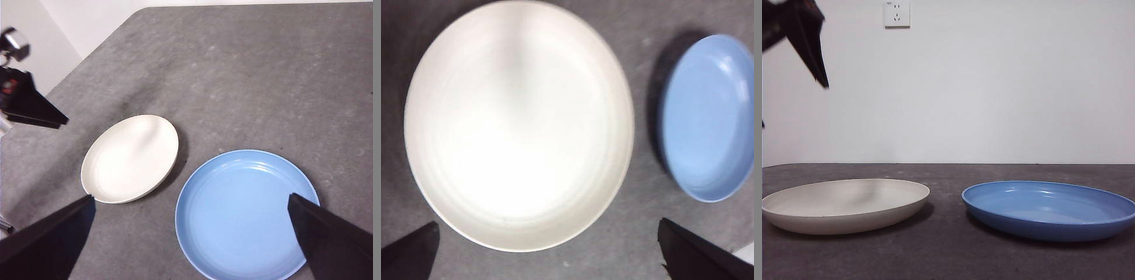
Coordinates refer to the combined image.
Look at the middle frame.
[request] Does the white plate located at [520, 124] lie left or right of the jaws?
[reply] Left.
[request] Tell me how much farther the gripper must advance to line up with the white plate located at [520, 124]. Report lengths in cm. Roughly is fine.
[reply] 15cm.
